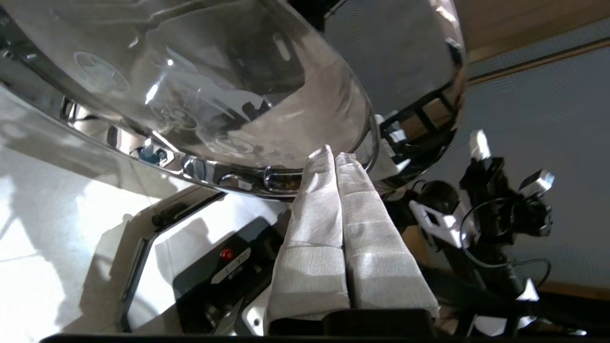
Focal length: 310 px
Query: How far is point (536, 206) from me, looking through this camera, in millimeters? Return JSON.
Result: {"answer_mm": 498}
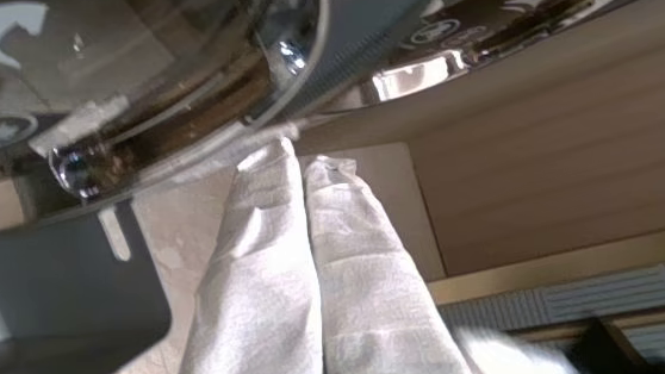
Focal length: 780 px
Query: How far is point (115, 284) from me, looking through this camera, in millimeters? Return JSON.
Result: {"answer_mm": 819}
